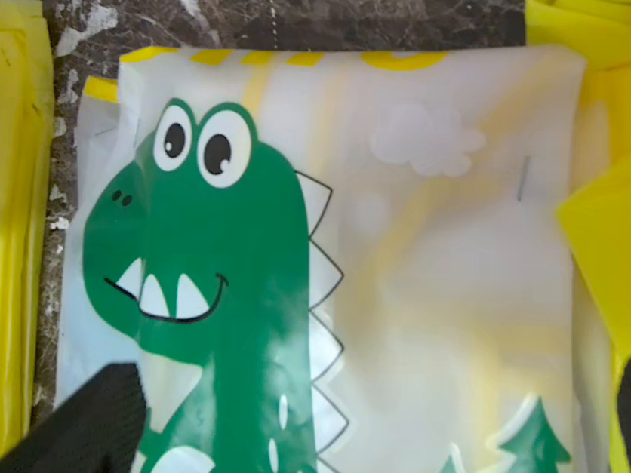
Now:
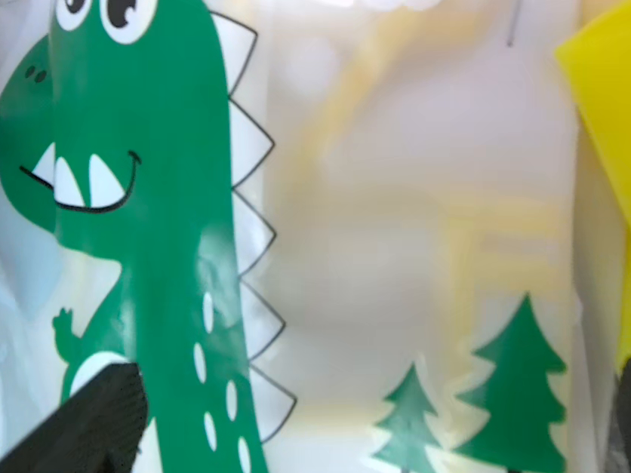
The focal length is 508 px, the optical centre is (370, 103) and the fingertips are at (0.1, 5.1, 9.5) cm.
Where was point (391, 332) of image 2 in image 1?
[433, 429]
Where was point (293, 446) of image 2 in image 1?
out of view
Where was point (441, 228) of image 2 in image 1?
[471, 346]
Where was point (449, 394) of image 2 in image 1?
out of view
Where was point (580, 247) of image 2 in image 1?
[577, 362]
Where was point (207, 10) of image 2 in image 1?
[292, 170]
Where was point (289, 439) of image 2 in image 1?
out of view
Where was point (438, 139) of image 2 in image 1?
[468, 274]
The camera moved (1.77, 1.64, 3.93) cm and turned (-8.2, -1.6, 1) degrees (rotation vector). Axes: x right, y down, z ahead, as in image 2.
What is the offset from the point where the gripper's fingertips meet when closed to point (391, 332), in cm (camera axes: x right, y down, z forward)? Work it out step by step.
Match in image 1: (433, 429)
Lens distortion: small
Corrected for the turn = (433, 429) rotated by (8.2, 1.6, -1) degrees = (447, 334)
Disparity in x = 447 - 391 = 56 px
Pixels from centre = 447 - 370 = 77 px
Depth = (focal length * move right - pixels from centre * move ahead) / disparity = (508 * 1.77 - 77 * 3.93) / 56 = (899.16 - 302.61) / 56 = 596.55 / 56 = 10.7 cm
Right of the camera ≈ 0.4 cm
Down from the camera ≈ 4.5 cm
From the fingertips = (right, down, depth) - fingertips = (0.4, 4.5, 10.7) - (0.1, 5.1, 9.5) = (0.3, -0.6, 1.2) cm
Between the fingers? maybe
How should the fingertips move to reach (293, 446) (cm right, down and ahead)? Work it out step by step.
Match in image 1: out of view, so can't triangulate
Estimated depth ≈ 11.3 cm
Right of the camera ≈ -1.7 cm
Down from the camera ≈ 7.1 cm
From the fingertips = (right, down, depth) - fingertips = (-1.7, 7.1, 11.3) - (0.1, 5.1, 9.5) = (-1.8, 2.0, 1.8) cm
Between the fingers? no
